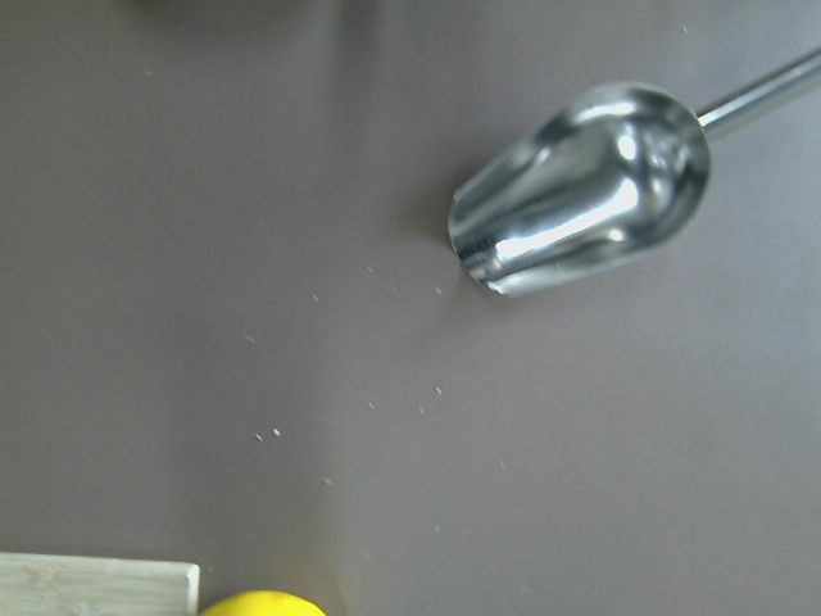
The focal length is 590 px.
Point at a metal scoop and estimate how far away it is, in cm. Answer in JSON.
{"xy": [594, 189], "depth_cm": 34.1}
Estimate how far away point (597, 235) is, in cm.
34.5
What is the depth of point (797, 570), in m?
0.382
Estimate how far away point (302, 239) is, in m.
0.365
